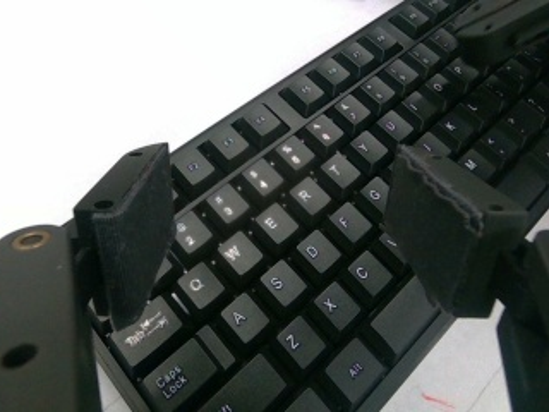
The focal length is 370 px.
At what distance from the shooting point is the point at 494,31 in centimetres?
15.7

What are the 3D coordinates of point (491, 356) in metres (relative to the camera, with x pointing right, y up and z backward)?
(0.089, -0.062, -0.156)

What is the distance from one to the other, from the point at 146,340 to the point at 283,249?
59 mm

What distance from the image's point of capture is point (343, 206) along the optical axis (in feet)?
0.506

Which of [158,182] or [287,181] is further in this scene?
[287,181]

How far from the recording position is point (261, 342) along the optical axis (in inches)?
5.21

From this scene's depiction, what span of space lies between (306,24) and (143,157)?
17.5 centimetres

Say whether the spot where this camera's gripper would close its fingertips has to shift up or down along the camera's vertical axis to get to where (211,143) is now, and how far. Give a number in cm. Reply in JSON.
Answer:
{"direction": "up", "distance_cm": 2.2}

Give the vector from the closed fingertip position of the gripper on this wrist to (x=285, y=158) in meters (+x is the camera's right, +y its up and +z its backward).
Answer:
(0.005, 0.016, -0.052)

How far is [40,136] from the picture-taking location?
0.574 ft

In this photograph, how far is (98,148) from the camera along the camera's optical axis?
0.176 meters

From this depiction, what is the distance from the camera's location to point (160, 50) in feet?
0.684

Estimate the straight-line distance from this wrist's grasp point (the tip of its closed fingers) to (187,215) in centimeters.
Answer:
5.0

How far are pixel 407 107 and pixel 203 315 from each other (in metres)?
0.132

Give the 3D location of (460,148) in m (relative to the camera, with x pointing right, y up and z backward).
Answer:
(0.086, 0.027, -0.177)

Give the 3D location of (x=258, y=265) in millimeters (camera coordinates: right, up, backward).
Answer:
(-6, -22, -141)

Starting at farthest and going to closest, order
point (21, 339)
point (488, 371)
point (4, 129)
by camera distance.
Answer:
point (4, 129) > point (488, 371) > point (21, 339)

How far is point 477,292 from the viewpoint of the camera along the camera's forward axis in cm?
8.1

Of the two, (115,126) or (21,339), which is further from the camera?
(115,126)

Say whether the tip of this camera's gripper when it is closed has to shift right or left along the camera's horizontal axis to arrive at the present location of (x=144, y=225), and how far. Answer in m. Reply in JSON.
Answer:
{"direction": "left", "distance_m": 0.030}

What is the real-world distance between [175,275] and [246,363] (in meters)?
0.040

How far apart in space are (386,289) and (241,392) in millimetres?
66

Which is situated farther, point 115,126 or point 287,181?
point 115,126

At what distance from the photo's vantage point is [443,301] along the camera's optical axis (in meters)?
0.085

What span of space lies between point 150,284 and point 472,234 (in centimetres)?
7.4

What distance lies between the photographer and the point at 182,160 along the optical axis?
154mm

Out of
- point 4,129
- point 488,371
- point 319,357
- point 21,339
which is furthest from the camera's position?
point 4,129
